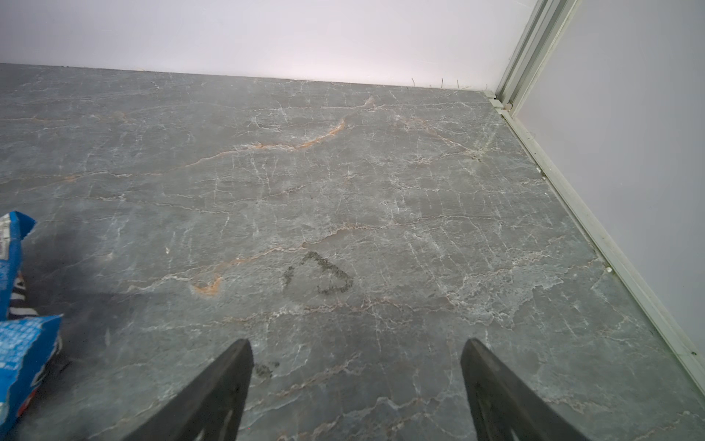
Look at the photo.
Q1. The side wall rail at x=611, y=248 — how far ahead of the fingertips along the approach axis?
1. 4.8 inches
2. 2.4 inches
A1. 1

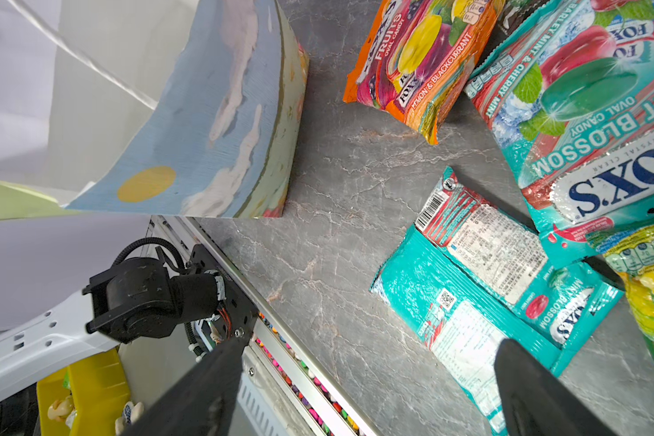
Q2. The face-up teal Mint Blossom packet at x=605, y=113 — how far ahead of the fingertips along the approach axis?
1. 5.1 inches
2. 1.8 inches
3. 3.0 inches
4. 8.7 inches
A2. 1

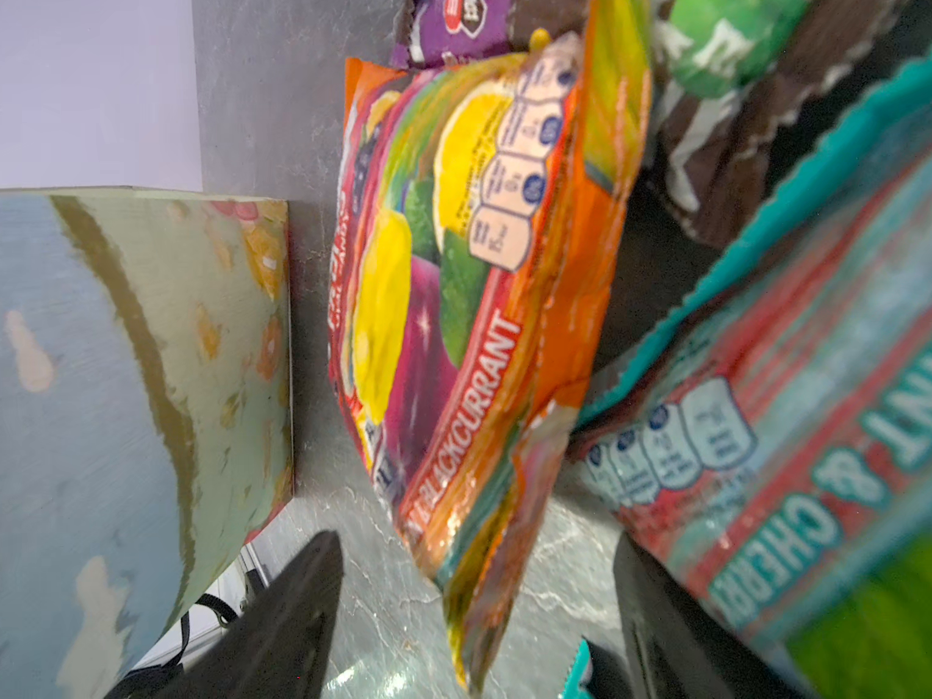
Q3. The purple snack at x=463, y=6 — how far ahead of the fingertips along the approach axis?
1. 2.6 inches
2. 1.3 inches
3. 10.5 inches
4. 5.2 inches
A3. 1

